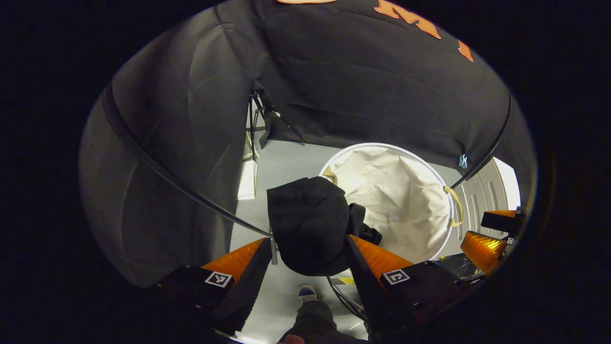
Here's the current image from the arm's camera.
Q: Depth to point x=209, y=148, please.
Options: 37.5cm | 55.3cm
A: 55.3cm
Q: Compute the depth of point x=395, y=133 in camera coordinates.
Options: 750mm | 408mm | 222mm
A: 750mm
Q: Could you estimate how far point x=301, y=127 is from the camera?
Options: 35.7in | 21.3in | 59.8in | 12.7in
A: 35.7in
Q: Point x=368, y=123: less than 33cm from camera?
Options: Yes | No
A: No
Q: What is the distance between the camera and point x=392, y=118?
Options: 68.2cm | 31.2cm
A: 68.2cm
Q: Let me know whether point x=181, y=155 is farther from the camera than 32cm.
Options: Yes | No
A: Yes
